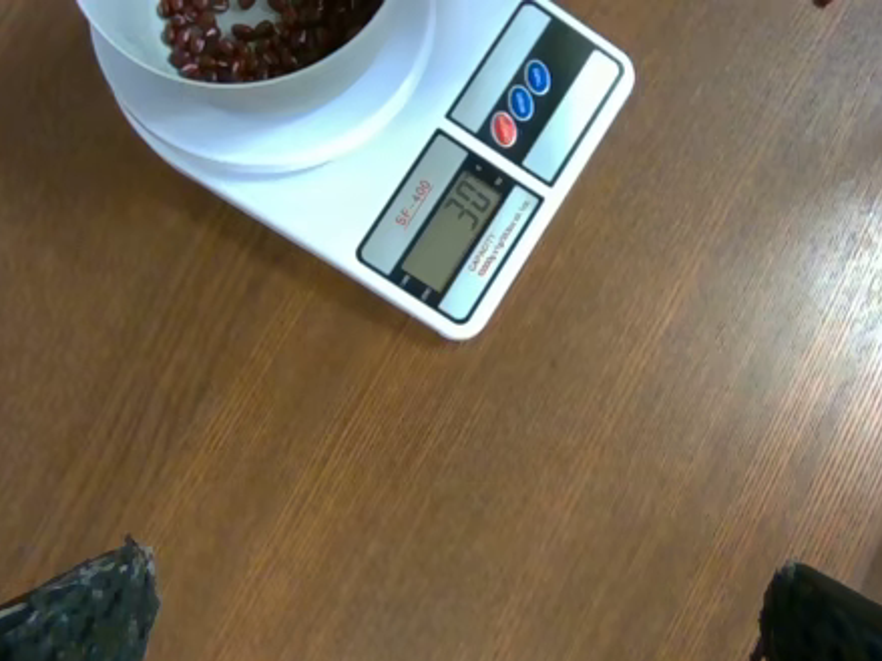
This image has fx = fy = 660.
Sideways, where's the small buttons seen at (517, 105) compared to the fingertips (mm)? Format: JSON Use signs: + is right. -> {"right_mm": 21}
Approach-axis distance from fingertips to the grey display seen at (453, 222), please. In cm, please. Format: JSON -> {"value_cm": 20.8}
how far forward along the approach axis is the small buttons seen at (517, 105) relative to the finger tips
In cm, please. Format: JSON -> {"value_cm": 23.7}
